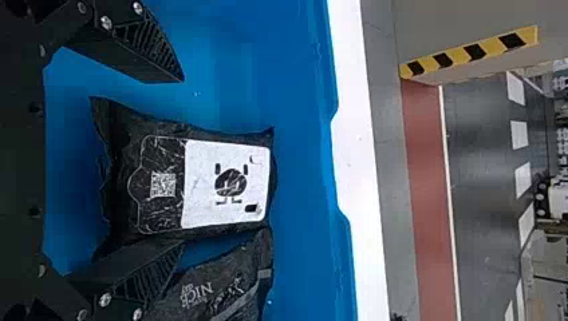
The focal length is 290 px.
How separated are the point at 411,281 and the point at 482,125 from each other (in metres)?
2.893

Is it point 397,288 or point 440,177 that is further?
point 440,177

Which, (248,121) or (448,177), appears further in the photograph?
(448,177)

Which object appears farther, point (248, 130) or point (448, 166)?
point (448, 166)

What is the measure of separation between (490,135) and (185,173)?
16.809ft

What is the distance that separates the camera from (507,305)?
428.4cm

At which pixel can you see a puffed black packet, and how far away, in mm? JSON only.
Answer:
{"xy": [161, 206], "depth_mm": 180}

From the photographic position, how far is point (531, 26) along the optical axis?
1.621 meters

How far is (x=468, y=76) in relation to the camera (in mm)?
2371

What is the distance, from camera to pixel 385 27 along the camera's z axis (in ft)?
6.824

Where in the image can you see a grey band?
(251, 292)

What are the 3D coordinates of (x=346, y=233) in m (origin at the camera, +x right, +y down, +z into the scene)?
(0.046, 0.060, 0.233)

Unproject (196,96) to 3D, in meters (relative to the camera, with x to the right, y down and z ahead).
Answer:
(-0.076, -0.052, 0.240)

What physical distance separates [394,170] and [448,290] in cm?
157.9

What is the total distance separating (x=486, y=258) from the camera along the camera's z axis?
3.745m

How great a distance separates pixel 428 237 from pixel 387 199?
869mm

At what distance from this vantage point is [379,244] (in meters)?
0.424

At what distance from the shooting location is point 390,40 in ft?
6.991

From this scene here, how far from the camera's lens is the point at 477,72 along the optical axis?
2.255m
